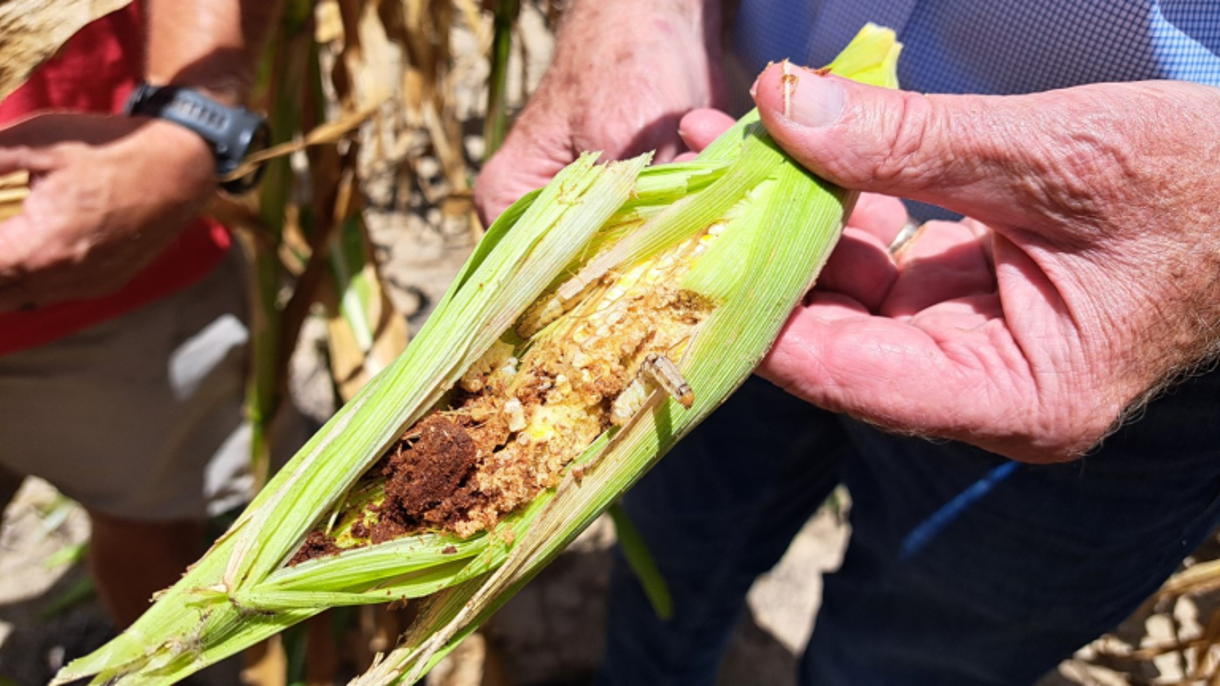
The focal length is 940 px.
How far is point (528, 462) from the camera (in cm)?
29.1
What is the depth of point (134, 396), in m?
0.501
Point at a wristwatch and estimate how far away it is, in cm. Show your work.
Position in the image: (208, 126)
Edge pixels: (137, 86), (262, 169)
Size in pixels = √((262 − 137)² + (169 − 86)²) = 150 px
Physical size ≈ 6.5 cm
Depth = focal length × physical size ÷ size in pixels = 940 × 6.5 ÷ 150 = 40.7 cm
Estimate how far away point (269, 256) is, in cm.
49.0
